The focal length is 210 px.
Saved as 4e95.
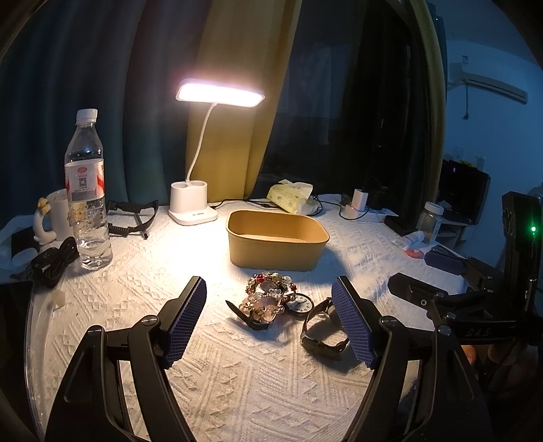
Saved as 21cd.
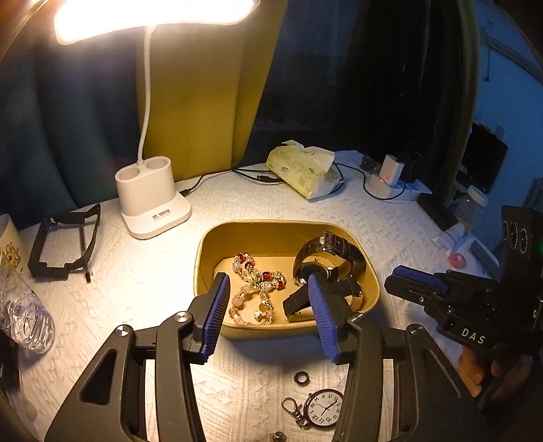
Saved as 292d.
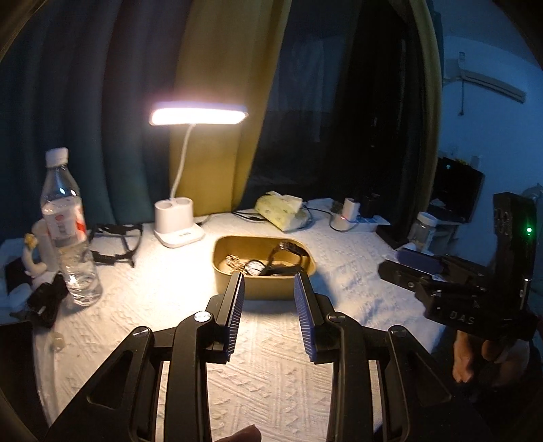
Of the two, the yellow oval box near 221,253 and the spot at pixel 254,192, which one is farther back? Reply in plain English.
The spot at pixel 254,192 is the more distant one.
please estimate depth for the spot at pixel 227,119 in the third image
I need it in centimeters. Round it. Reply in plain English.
31 cm or so.
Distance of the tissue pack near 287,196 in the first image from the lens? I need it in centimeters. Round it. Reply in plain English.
The tissue pack near 287,196 in the first image sits about 54 cm away.
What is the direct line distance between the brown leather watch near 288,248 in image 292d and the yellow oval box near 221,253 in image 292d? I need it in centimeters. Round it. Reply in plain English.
About 12 cm apart.
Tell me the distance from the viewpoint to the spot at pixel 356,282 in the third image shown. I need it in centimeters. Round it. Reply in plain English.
The camera is 37 cm from the spot at pixel 356,282 in the third image shown.
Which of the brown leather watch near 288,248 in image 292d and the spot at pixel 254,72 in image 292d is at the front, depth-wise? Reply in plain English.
Looks like the brown leather watch near 288,248 in image 292d.
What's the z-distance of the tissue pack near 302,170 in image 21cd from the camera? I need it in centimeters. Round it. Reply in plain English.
The depth is 34 cm.
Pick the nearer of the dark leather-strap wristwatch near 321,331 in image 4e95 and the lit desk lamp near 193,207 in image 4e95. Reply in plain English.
Going with the dark leather-strap wristwatch.
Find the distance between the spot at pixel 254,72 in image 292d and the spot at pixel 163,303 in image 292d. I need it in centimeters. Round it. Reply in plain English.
I'd say 50 cm.
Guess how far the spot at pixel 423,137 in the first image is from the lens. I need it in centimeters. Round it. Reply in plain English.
The camera is 81 cm from the spot at pixel 423,137 in the first image.
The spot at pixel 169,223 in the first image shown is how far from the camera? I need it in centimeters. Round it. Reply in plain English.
Estimated at 41 cm.
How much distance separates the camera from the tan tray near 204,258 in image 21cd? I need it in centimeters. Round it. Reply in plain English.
About 19 cm from the camera.
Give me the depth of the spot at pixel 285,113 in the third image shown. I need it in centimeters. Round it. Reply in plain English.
The spot at pixel 285,113 in the third image shown sits about 77 cm away.
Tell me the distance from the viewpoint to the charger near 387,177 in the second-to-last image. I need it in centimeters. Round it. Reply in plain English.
Roughly 40 cm.
